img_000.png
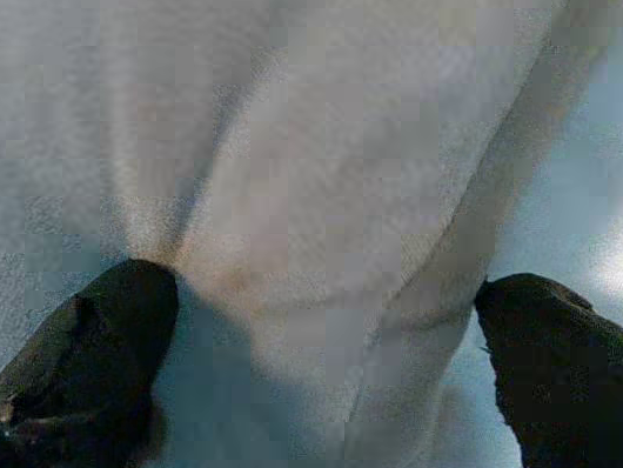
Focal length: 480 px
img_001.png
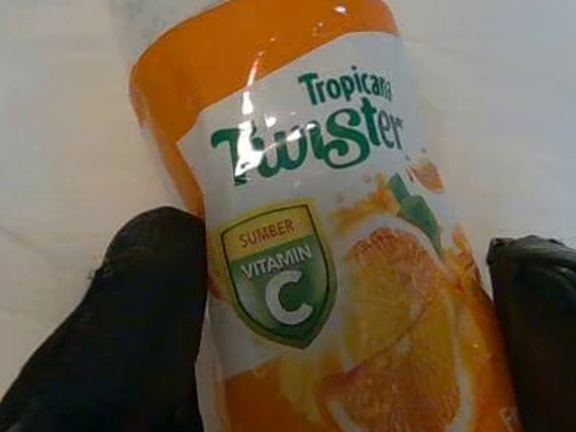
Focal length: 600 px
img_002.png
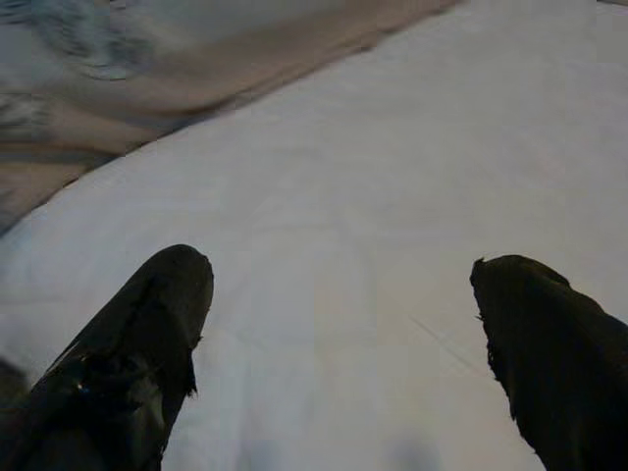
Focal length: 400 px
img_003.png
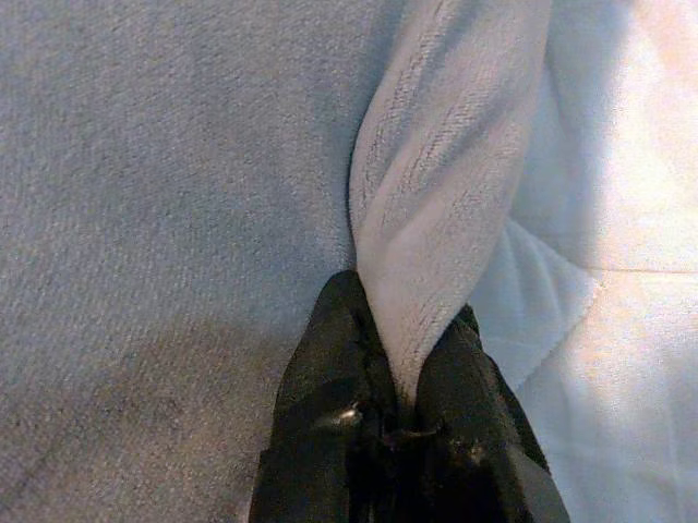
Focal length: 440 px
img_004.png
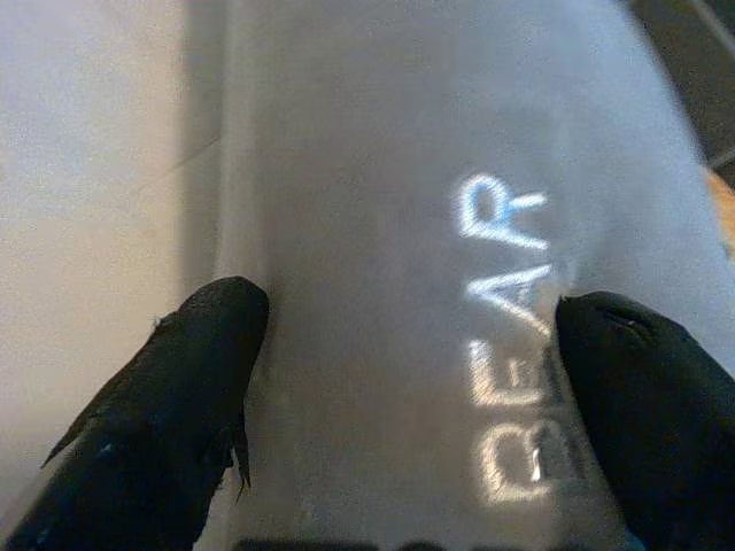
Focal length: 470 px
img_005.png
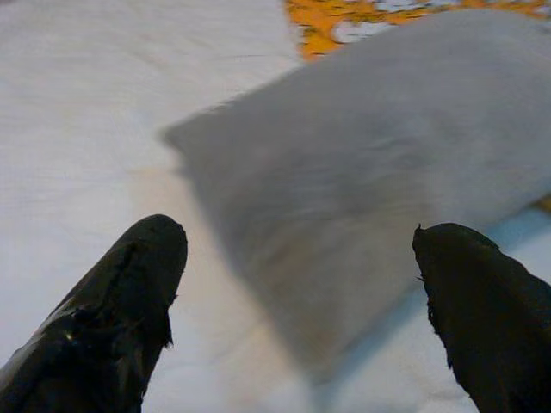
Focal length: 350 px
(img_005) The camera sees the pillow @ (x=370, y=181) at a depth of 0.204 metres.
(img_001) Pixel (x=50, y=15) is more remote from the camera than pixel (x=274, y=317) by 0.036 metres.
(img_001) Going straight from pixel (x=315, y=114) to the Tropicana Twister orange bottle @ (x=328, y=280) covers 0.026 metres.
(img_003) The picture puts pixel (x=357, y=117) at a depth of 0.093 metres.
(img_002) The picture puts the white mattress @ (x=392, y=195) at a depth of 0.347 metres.
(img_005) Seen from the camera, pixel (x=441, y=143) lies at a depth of 0.215 metres.
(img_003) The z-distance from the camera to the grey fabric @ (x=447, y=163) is 0.081 metres.
